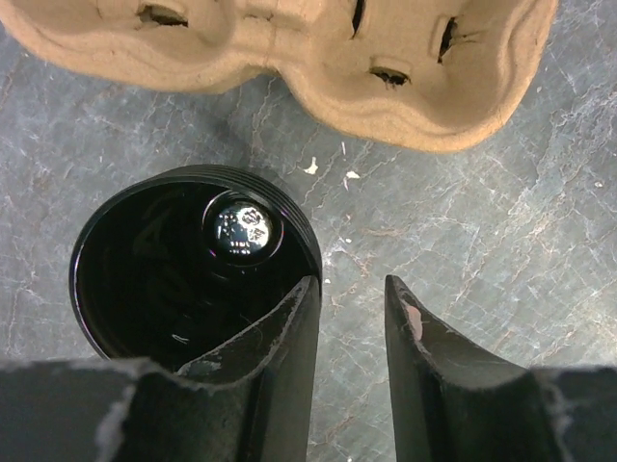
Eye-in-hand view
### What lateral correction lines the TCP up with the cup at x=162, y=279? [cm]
8.7 centimeters left or so.

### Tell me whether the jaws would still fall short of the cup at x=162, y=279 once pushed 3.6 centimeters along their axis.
no

